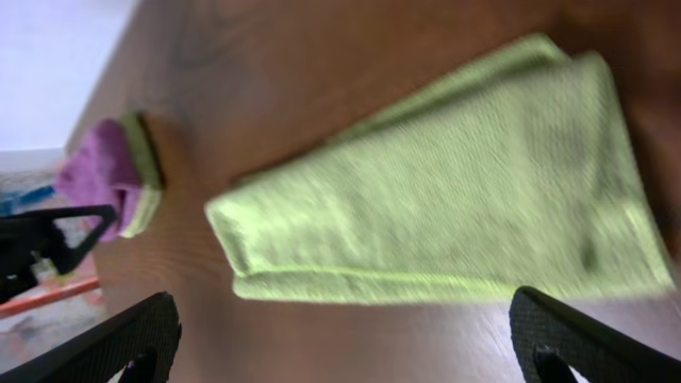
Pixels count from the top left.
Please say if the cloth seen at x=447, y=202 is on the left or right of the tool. Right.
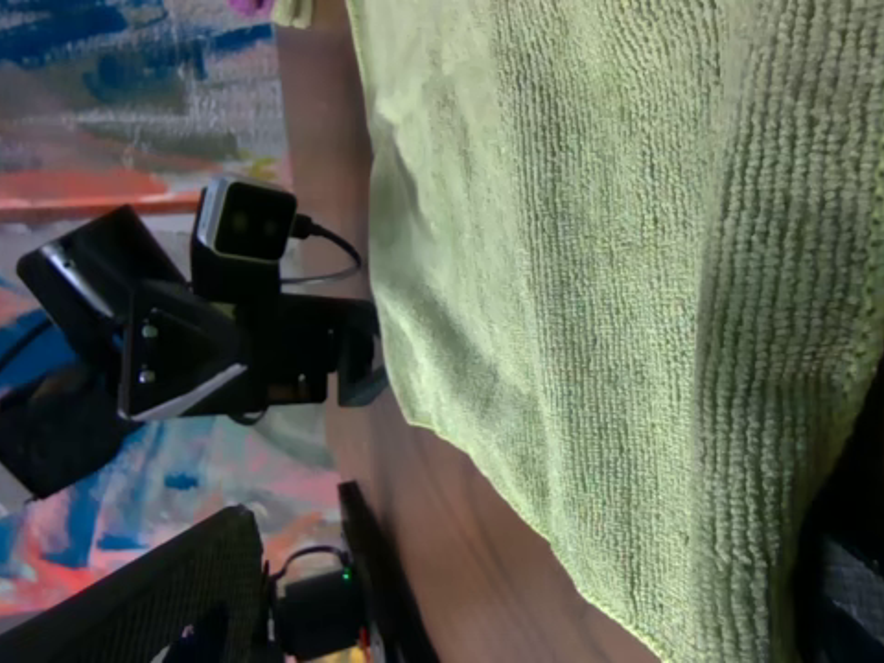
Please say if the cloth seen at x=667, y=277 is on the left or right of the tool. Right.
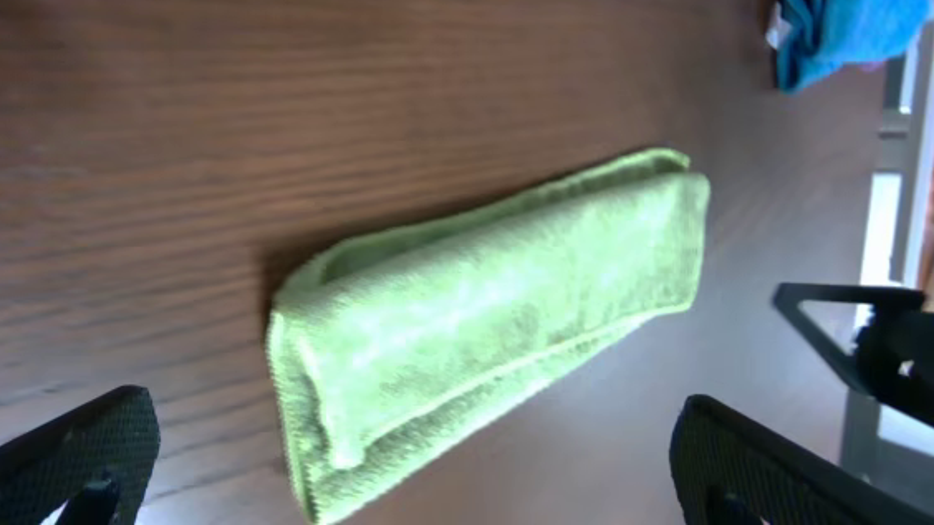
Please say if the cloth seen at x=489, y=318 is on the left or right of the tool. Right.
